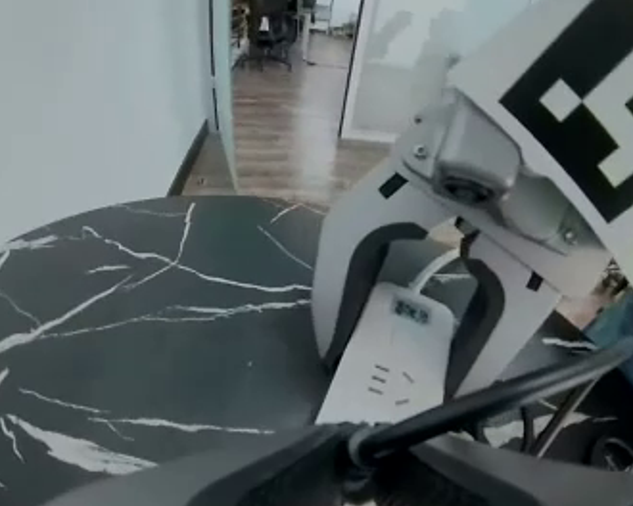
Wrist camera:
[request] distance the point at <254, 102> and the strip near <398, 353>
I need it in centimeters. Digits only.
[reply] 260.7
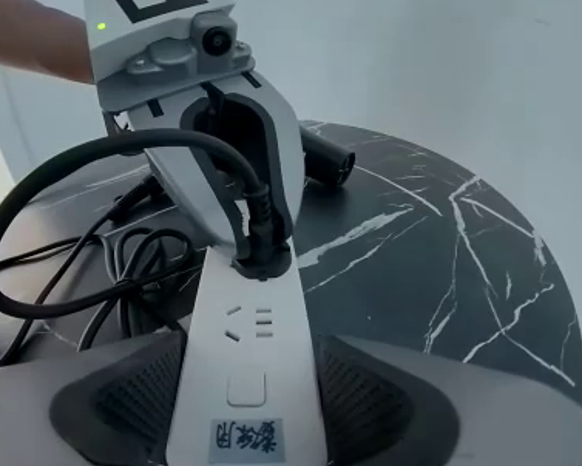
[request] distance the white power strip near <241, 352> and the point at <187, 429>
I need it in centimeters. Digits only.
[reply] 3.5
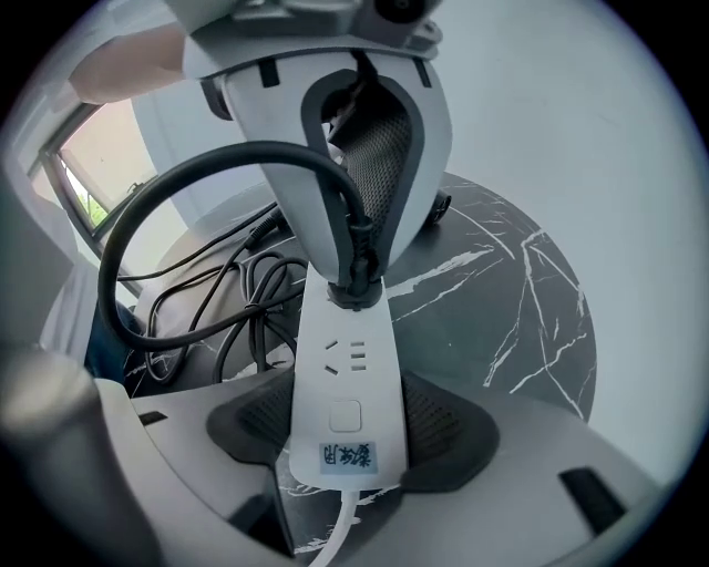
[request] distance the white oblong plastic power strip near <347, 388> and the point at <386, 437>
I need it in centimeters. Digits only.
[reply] 3.1
